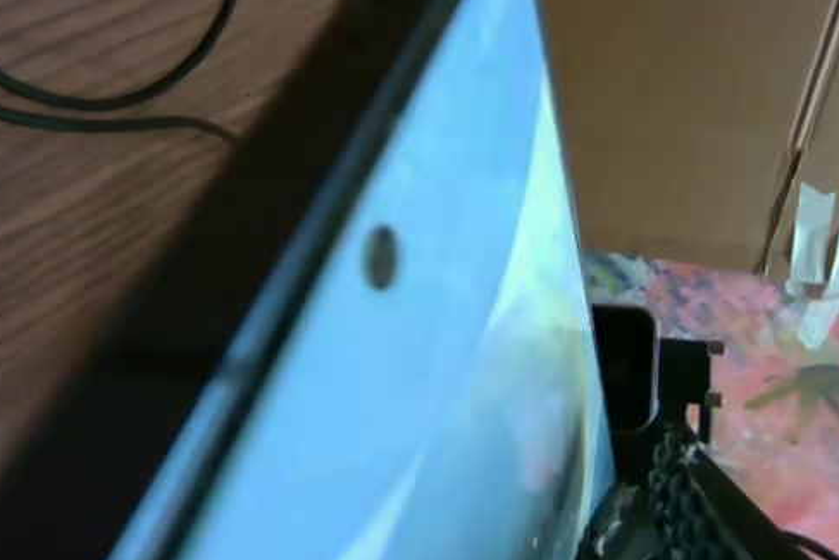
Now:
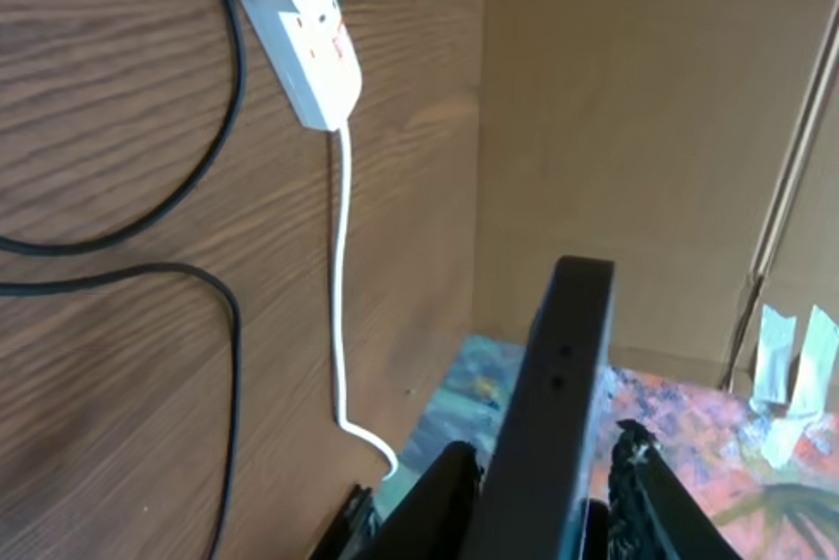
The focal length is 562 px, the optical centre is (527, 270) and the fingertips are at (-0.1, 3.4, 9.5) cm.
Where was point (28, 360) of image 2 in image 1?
[75, 222]
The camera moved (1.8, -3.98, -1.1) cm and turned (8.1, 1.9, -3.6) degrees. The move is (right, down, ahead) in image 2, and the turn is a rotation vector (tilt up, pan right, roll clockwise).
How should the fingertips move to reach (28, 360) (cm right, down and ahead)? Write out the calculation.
Same point in image 1: (75, 222)
Lens distortion: small
Corrected for the turn = (75, 222) rotated by (-8.1, -1.9, 3.6) degrees = (48, 272)
Parallax in y = 272 - 360 = -88 px
Pixels from centre = 272 - 270 = 2 px
Depth = (focal length * move down - pixels from centre * move ahead) / parallax = (562 * (-3.98) - 2 * (-1.1)) / (-88) = (-2236.76 - (-2.2)) / (-88) = -2234.56 / (-88) = 25.4 cm
Right of the camera ~ -22.9 cm
Down from the camera ~ 4.2 cm
From the fingertips = (right, down, depth) - fingertips = (-22.9, 4.2, 25.4) - (-0.1, 3.4, 9.5) = (-22.8, 0.8, 15.9) cm
Between the fingers? no
